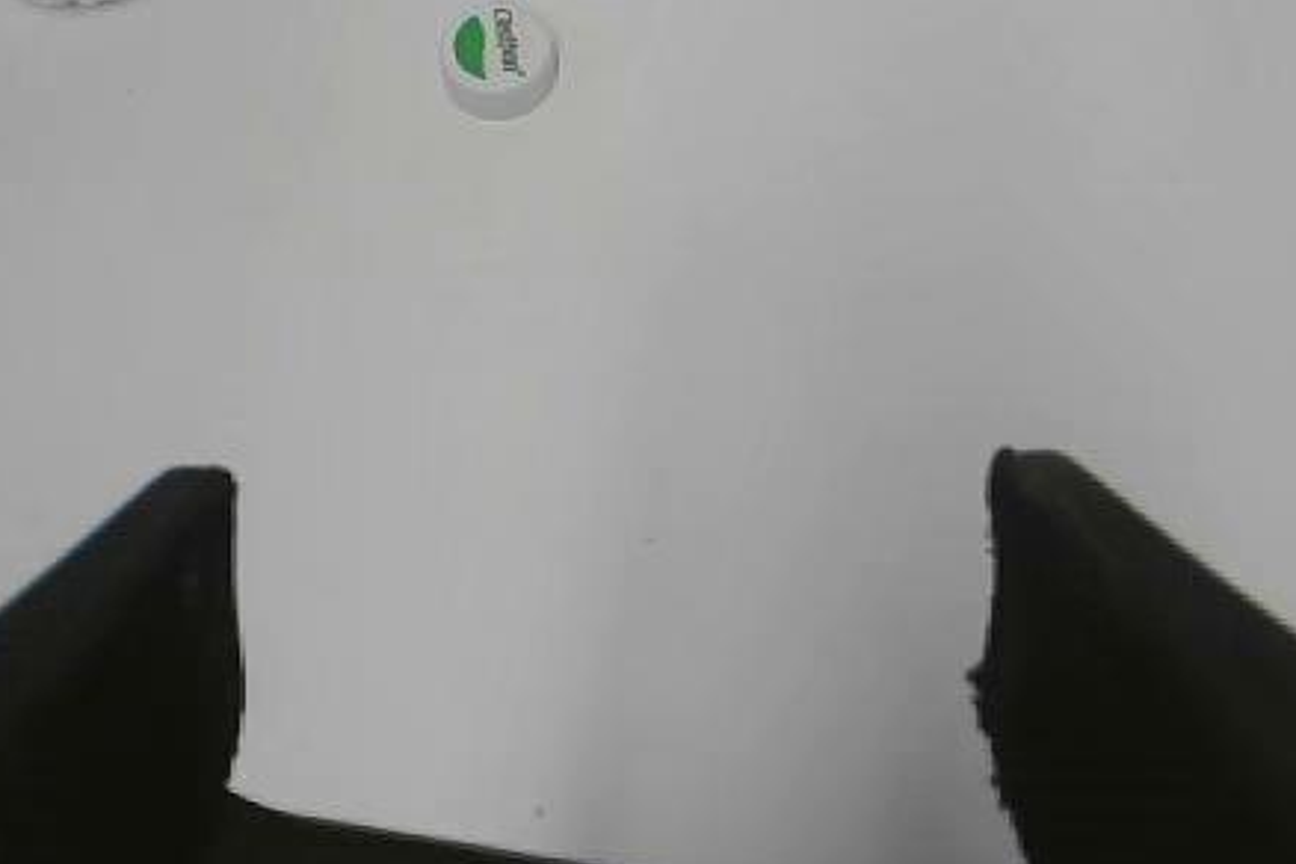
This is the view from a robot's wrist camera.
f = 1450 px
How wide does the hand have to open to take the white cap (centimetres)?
3.0 centimeters.

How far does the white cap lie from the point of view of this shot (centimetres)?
38.3 centimeters.

